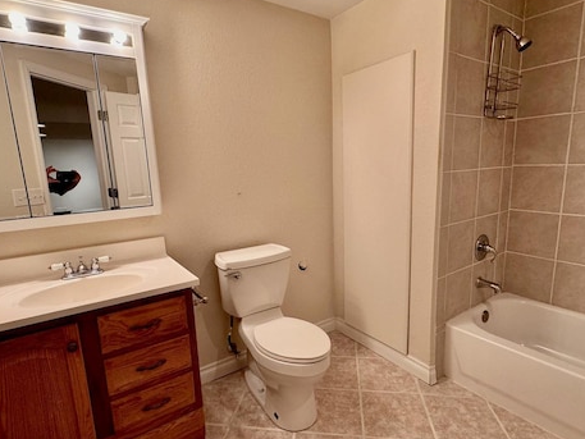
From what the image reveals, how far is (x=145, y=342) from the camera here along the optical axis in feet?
4.31

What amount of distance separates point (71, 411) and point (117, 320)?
1.14 feet

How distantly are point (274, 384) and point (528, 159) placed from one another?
6.70 ft

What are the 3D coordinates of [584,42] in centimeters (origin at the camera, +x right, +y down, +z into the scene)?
(159, -96, 187)

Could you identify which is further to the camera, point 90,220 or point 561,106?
point 561,106

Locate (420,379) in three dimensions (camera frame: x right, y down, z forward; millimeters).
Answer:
(770, 966, 2010)

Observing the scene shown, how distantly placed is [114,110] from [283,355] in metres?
1.40

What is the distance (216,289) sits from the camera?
2.02 m

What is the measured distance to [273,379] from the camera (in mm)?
1638

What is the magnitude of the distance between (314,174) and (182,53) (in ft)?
3.53

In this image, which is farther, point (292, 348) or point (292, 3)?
point (292, 3)

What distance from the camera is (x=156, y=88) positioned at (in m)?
1.72

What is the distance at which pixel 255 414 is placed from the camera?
178 cm

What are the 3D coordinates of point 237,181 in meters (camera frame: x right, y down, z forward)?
(-0.33, -0.23, 2.02)

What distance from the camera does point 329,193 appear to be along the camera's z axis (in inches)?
96.3

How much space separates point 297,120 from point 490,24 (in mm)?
1185

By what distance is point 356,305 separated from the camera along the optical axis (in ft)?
7.93

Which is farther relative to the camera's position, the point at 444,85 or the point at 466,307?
the point at 466,307

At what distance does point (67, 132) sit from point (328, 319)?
2.04 meters

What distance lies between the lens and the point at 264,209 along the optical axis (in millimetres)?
2146

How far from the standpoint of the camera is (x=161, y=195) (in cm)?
179
